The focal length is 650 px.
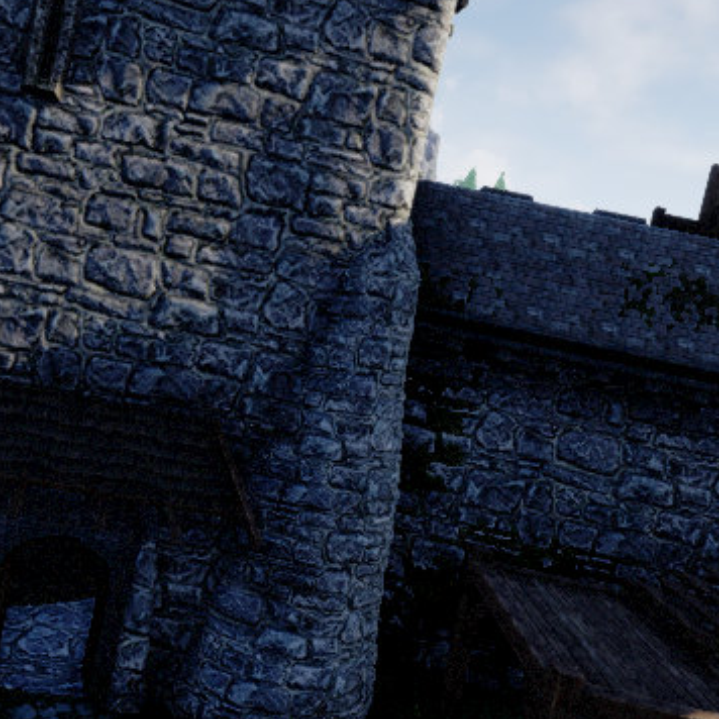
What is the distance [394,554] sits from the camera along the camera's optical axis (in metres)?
14.4

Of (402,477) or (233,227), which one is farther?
(402,477)

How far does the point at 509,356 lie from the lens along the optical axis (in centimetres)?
1377

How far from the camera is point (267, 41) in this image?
413 inches

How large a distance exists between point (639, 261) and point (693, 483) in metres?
4.82

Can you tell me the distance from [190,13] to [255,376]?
625 centimetres

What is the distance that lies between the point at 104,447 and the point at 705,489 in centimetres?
1218

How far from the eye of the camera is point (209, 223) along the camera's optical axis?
10666mm

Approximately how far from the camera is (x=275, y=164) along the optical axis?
1082 cm

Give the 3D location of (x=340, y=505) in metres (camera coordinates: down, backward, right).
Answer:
(2.43, -11.16, -0.40)

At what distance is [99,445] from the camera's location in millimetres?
10175

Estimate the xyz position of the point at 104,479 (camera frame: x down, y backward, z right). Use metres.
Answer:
(1.91, -10.02, -4.11)

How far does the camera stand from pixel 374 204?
1138cm

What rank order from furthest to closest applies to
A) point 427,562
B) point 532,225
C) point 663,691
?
point 427,562
point 532,225
point 663,691

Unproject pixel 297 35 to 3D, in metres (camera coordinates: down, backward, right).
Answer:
(-5.55, -10.61, -1.08)

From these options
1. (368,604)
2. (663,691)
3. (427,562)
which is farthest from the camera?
(427,562)

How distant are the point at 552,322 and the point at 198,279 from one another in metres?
7.17

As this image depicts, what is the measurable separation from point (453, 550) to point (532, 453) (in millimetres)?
2641

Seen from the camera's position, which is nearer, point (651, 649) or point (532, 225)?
point (651, 649)

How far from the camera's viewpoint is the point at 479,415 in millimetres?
14212

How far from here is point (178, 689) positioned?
11456mm

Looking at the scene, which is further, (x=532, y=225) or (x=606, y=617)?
(x=532, y=225)

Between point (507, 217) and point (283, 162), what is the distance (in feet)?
16.1
